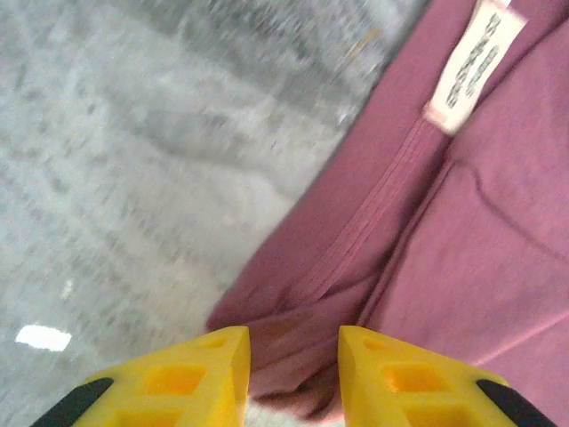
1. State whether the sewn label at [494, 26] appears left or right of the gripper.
Right, judging by the image.
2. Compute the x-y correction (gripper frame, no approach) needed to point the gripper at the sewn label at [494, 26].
The gripper should go 2.4 in to the right and 3.1 in up.
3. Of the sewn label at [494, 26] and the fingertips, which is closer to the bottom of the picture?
The fingertips are nearer the bottom of the picture than the sewn label at [494, 26].
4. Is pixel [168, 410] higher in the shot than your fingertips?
No.
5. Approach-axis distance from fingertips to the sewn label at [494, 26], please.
Roughly 2.1 in.
